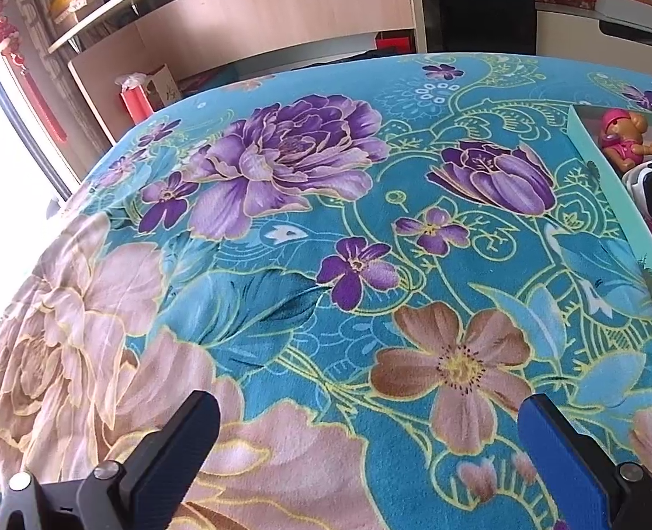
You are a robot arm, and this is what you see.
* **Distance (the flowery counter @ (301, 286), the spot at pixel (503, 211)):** 13.3 centimetres
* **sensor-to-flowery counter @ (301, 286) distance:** 20.2 centimetres
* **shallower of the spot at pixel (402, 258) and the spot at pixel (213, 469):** The spot at pixel (213, 469)
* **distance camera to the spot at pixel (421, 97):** 31.0 centimetres
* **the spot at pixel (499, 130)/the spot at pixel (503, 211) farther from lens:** The spot at pixel (499, 130)
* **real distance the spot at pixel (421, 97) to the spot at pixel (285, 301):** 24.1 centimetres
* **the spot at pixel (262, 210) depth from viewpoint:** 25.7 centimetres
